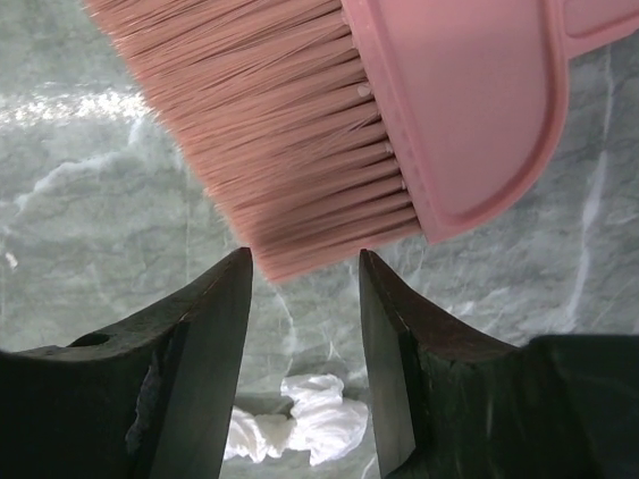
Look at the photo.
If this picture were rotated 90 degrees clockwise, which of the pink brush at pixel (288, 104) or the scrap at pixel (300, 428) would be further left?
the scrap

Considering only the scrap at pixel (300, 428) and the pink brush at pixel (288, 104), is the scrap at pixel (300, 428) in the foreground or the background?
the background

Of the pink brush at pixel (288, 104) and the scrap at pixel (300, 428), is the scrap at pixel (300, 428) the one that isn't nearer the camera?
yes

